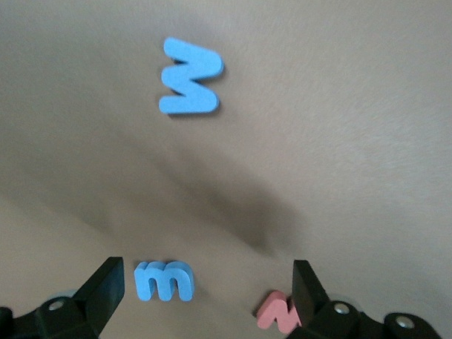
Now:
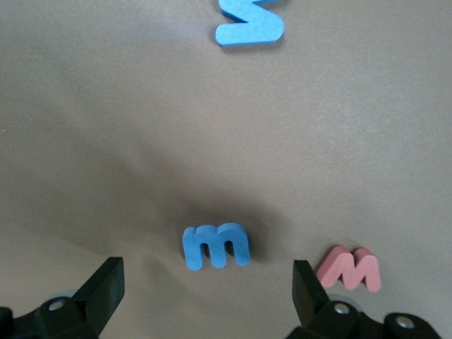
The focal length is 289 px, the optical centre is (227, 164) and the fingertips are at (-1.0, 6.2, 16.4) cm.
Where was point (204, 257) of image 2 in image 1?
[152, 290]
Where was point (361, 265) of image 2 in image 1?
[294, 312]
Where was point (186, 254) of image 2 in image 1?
[137, 286]
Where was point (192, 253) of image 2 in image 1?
[142, 285]
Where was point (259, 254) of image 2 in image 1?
[202, 292]
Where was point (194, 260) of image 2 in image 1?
[144, 292]
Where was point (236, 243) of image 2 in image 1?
[180, 281]
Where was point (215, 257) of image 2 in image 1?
[162, 291]
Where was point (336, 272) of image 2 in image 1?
[271, 316]
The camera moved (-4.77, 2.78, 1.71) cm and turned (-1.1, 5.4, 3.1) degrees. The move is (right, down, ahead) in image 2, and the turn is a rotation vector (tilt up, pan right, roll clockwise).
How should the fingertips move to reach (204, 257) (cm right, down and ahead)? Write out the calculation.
Same point in image 1: (152, 290)
Lens distortion: small
Corrected for the turn = (152, 290) rotated by (1.1, -5.4, -3.1) degrees = (130, 292)
Disparity in x = 130 - 204 = -74 px
Pixels from centre = 130 - 227 = -97 px
Depth = (focal length * move right - pixels from centre * move ahead) / disparity = (289 * (-4.77) - (-97) * 1.71) / (-74) = (-1378.53 - (-165.87)) / (-74) = -1212.66 / (-74) = 16.4 cm
Right of the camera = (x - centre x) * depth / focal length = (204 - 227) * 16.4 / 289 = -1.3 cm
Down from the camera = (y - centre y) * depth / focal length = (257 - 164) * 16.4 / 289 = 5.3 cm
Offset = (right, down, depth) - fingertips = (-1.3, 5.3, 16.4) - (-1.0, 6.2, 16.4) = (-0.3, -0.9, 0.0) cm
Between the fingers? yes
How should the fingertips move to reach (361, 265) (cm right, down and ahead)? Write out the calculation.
Same point in image 1: (294, 312)
Lens distortion: small
Corrected for the turn = (294, 312) rotated by (1.1, -5.4, -3.1) degrees = (273, 299)
Disparity in x = 273 - 361 = -88 px
Pixels from centre = 273 - 227 = 46 px
Depth = (focal length * move right - pixels from centre * move ahead) / disparity = (289 * (-4.77) - 46 * 1.71) / (-88) = (-1378.53 - 78.66) / (-88) = -1457.19 / (-88) = 16.6 cm
Right of the camera = (x - centre x) * depth / focal length = (361 - 227) * 16.6 / 289 = 7.7 cm
Down from the camera = (y - centre y) * depth / focal length = (265 - 164) * 16.6 / 289 = 5.8 cm
Offset = (right, down, depth) - fingertips = (7.7, 5.8, 16.6) - (-1.0, 6.2, 16.4) = (8.7, -0.4, 0.2) cm
Between the fingers? no
